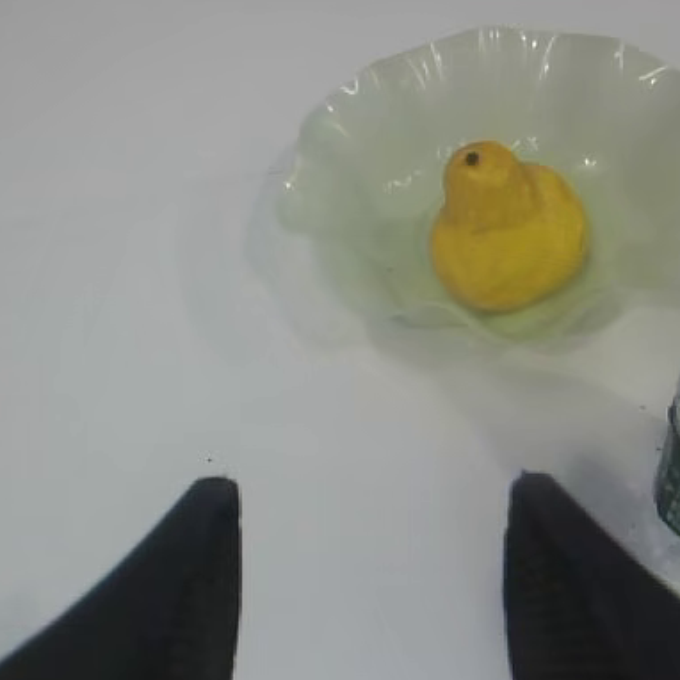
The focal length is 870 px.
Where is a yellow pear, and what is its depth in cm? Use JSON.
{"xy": [506, 230], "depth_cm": 39.0}
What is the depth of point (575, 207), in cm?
40.6
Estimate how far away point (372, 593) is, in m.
0.352
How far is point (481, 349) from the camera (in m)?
0.421
